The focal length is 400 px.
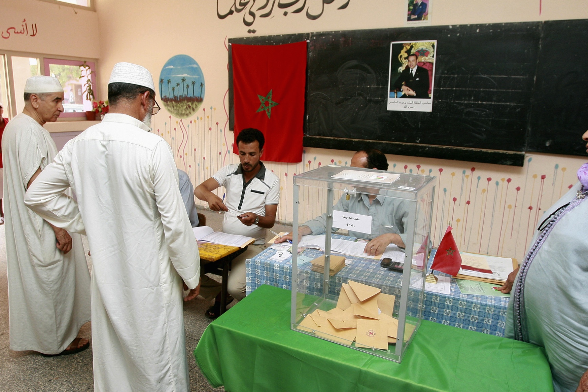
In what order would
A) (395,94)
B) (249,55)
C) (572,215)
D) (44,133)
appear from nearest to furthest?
(572,215) < (44,133) < (395,94) < (249,55)

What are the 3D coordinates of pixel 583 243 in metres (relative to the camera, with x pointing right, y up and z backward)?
(0.90, -0.15, -1.23)

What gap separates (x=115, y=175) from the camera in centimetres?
148

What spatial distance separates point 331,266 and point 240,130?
144 inches

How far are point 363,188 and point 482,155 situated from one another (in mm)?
2756

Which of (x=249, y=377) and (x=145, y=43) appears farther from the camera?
(x=145, y=43)

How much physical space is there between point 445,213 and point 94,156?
338 centimetres

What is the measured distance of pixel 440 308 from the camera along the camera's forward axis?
163cm

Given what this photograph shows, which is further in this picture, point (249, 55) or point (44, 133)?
point (249, 55)

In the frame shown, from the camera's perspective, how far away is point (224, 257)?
7.63 feet

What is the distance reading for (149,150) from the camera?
1463mm

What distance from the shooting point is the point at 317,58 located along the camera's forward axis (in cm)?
425

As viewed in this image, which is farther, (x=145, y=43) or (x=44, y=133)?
(x=145, y=43)

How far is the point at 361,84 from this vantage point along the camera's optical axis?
13.3 feet

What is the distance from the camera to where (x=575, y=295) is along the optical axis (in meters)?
1.26

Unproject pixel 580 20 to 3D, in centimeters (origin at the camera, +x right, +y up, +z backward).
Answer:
(223, 136, -311)

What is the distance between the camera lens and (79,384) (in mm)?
2173

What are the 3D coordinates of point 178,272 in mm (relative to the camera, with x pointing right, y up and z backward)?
(-453, -297, -1571)

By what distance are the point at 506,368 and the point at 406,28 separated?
3292 millimetres

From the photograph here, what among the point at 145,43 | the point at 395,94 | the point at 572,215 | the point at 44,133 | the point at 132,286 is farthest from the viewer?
the point at 145,43

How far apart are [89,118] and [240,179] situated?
4.49 metres

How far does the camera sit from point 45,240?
2210mm

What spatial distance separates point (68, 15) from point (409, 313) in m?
6.38
